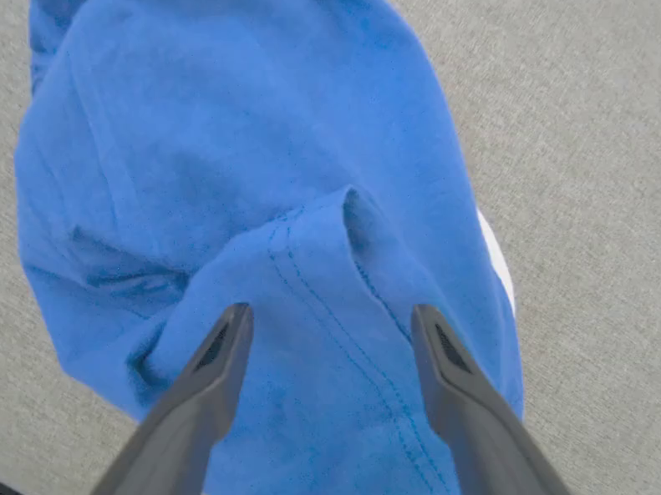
(1) What is the distance between the point at (x=627, y=6) and the point at (x=459, y=5), measured point to point (cm)?
Solution: 11.1 centimetres
(2) the depth at the point at (x=627, y=6) (cm)?
Solution: 23.0 centimetres
(3) Distance from camera to the point at (x=459, y=5) minus distance to the point at (x=277, y=375): what is it (cm)?
Solution: 8.3 centimetres
(4) closest to cam between the point at (x=277, y=428) and the point at (x=519, y=186)?
Solution: The point at (x=277, y=428)
